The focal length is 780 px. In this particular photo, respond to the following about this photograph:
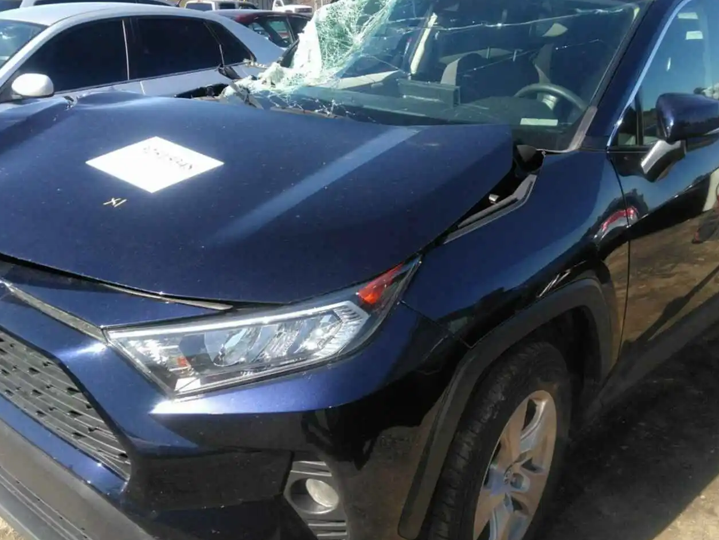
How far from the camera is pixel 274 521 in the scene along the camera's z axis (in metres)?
1.66

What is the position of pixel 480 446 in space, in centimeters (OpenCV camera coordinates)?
(29, 43, 190)

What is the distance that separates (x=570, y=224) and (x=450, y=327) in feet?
1.99

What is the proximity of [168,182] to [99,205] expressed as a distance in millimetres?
181

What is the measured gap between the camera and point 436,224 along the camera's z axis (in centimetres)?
181

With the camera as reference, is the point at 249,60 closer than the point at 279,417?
No

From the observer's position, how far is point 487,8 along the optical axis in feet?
9.71

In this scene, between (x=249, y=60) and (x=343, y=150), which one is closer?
(x=343, y=150)

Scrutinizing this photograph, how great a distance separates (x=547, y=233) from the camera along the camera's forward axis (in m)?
2.08

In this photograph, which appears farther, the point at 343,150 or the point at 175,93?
the point at 175,93

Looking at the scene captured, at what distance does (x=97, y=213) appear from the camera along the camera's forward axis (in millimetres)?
1871

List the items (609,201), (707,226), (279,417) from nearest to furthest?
(279,417) < (609,201) < (707,226)

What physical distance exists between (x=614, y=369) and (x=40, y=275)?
1806 mm

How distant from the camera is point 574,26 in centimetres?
274

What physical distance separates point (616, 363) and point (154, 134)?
165 cm

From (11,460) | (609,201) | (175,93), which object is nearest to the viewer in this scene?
(11,460)

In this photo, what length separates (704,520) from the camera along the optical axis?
9.10 ft

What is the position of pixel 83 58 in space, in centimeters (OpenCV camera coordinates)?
(-197, -151, 557)

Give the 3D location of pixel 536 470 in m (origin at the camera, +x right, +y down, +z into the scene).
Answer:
(0.53, 0.59, 2.32)

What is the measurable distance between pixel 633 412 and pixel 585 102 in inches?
64.0

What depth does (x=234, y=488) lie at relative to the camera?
5.37 feet

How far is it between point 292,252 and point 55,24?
15.2ft

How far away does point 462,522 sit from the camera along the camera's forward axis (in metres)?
1.94
